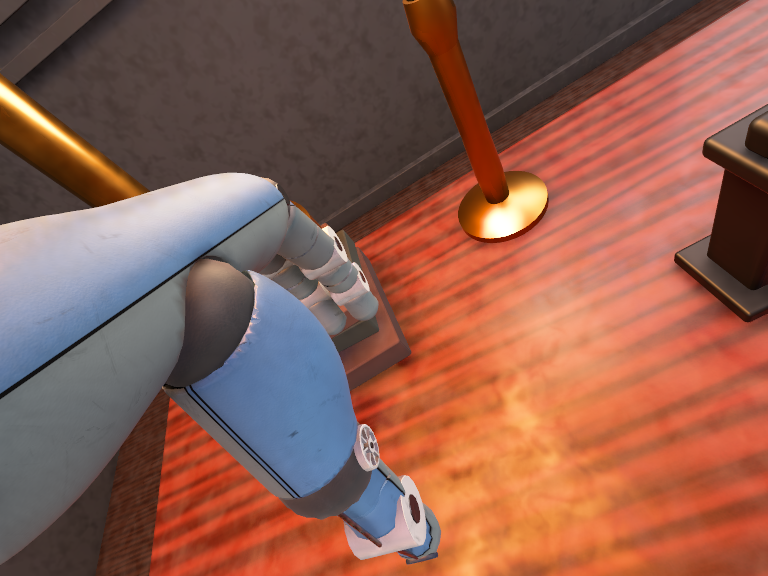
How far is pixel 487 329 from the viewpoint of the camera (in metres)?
0.54

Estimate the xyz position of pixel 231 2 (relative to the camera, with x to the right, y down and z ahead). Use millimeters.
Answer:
(-544, -1018, 1416)

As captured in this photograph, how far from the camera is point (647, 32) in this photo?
1809mm

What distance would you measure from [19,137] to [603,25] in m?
2.26

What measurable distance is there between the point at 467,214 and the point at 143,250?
0.59 meters

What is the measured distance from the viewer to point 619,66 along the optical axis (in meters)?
1.80

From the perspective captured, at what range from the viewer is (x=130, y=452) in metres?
1.95

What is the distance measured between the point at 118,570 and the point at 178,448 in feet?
4.69

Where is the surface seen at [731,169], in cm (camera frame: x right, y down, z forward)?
(27.7, -9.5, 31.7)

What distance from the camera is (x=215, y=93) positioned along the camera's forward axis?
1602mm

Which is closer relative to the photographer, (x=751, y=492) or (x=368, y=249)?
(x=751, y=492)

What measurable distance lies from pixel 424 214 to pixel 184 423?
0.57 meters

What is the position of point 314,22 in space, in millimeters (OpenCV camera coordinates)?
(-266, -1018, 1523)

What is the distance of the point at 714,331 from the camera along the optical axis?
16.25 inches

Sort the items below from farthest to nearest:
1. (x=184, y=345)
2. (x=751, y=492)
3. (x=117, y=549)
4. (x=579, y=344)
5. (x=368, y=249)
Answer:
(x=117, y=549), (x=368, y=249), (x=579, y=344), (x=751, y=492), (x=184, y=345)

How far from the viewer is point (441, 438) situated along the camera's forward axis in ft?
1.59

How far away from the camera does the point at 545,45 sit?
5.965ft

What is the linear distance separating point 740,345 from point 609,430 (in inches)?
6.01

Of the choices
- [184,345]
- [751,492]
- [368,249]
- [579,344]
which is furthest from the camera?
[368,249]

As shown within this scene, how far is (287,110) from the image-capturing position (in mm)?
1719

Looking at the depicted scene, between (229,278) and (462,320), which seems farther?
(462,320)

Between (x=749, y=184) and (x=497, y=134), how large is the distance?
1759 mm

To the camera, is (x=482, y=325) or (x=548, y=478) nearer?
(x=548, y=478)
